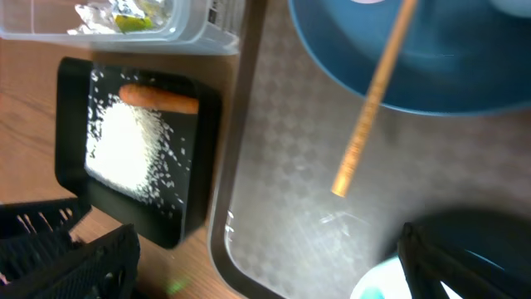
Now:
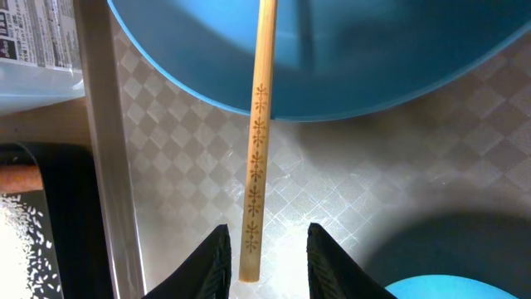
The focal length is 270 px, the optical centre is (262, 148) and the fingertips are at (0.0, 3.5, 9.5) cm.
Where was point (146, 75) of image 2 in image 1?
[281, 52]
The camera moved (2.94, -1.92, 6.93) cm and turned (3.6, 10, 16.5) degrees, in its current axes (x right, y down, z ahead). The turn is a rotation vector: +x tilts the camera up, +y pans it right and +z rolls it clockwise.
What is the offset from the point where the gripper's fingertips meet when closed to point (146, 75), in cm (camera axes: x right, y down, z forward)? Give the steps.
Same point in image 1: (281, 52)
Lens distortion: small
Without the rotation = (281, 52) rotated by (-3.6, -10, -16.5) degrees = (209, 75)
Shift in x = 209 - 146 = 63 px
Pixels from centre = 209 - 262 = -53 px
Depth = (focal length * move right - pixels from centre * move ahead) / shift = (270 * 2.94 - (-53) * 6.93) / 63 = (793.8 - (-367.29)) / 63 = 1161.09 / 63 = 18.4 cm
Right of the camera = (x - centre x) * depth / focal length = (146 - 262) * 18.4 / 270 = -7.9 cm
Down from the camera = (y - centre y) * depth / focal length = (75 - 148) * 18.4 / 270 = -5.0 cm
Offset = (right, down, depth) - fingertips = (-7.9, -5.0, 18.4) - (0.0, 3.5, 9.5) = (-7.9, -8.5, 8.9) cm
Would the fingertips close on that exact spot? no
